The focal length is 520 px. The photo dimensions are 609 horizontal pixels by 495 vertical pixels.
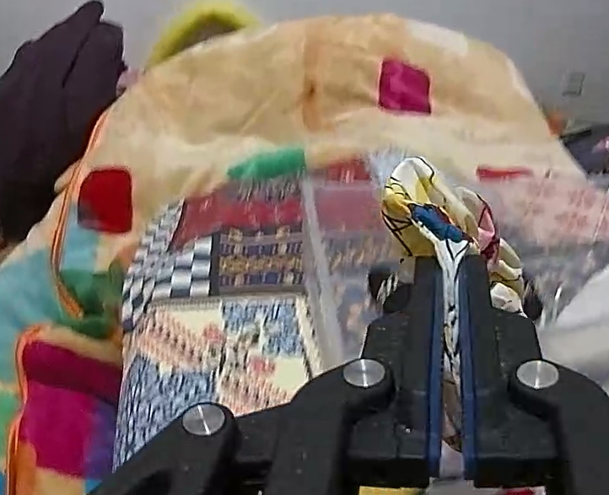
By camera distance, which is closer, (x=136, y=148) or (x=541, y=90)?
(x=136, y=148)

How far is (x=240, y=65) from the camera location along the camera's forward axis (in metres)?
0.757

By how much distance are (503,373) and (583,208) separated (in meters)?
0.362

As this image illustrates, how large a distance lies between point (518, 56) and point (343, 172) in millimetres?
1387

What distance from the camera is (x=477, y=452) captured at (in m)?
0.068

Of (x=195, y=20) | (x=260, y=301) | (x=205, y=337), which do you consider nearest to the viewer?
(x=205, y=337)

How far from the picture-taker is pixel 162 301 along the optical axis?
1.198 feet

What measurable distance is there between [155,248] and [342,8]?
1249 millimetres

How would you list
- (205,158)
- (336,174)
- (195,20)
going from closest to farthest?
(336,174) < (205,158) < (195,20)

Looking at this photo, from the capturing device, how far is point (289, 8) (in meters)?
1.459

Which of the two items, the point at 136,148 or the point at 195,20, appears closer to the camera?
the point at 136,148

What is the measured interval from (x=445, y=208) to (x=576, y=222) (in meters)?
0.312

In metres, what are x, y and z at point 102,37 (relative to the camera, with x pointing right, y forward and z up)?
(-0.400, 0.867, 0.358)

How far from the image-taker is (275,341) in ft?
1.108

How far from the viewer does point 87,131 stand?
0.743 m

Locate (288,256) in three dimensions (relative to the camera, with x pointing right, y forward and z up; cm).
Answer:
(-1.3, 41.4, -0.8)

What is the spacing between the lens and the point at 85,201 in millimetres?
644

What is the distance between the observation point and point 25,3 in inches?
53.67

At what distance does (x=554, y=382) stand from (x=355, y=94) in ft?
2.331

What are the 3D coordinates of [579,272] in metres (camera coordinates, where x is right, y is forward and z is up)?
(0.221, 0.383, -0.027)

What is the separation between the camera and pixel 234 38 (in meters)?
0.806

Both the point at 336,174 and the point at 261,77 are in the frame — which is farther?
the point at 261,77

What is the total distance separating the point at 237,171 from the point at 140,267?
0.734ft
